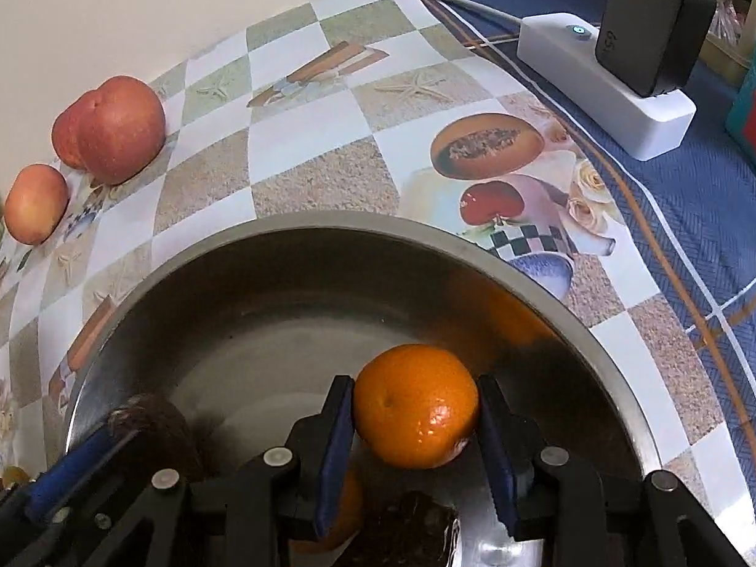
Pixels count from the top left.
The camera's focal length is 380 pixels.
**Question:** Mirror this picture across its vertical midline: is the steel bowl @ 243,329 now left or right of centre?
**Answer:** right

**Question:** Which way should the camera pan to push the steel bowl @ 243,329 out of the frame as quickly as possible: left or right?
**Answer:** right

